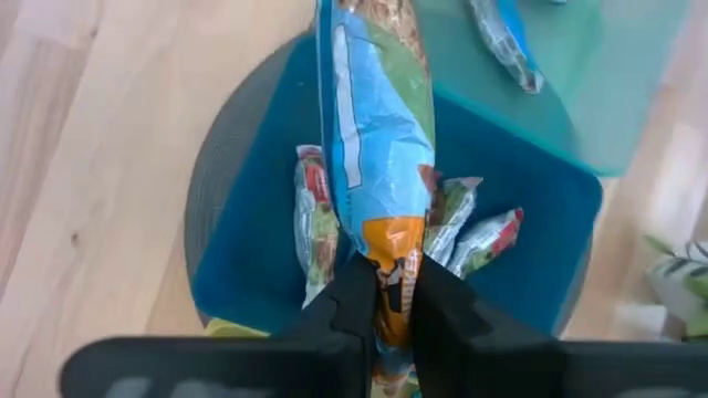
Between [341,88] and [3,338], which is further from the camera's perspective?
[3,338]

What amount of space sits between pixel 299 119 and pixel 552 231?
229mm

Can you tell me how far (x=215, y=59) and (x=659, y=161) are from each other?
434mm

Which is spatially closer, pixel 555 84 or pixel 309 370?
pixel 309 370

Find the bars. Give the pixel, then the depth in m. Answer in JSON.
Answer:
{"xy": [311, 216], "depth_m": 0.266}

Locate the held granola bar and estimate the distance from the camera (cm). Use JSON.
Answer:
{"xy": [378, 166], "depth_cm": 8.6}

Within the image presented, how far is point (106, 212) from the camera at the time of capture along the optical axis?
0.260m

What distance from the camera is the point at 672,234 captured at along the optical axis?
374mm

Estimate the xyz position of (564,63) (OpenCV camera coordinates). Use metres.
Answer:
(0.194, -0.122, 0.326)

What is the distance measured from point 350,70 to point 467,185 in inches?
8.46

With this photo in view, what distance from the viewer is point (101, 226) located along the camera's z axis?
260 millimetres

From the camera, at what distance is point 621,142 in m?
0.347

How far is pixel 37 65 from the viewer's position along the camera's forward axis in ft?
0.800

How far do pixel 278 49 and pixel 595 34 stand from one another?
0.291m

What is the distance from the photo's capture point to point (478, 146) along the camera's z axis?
0.309 m

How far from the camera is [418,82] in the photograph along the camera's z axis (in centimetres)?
9.1

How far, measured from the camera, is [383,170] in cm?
8.5

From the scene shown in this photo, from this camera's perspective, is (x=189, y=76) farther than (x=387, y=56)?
Yes

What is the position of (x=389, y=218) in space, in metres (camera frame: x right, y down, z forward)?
(0.008, 0.005, 0.084)
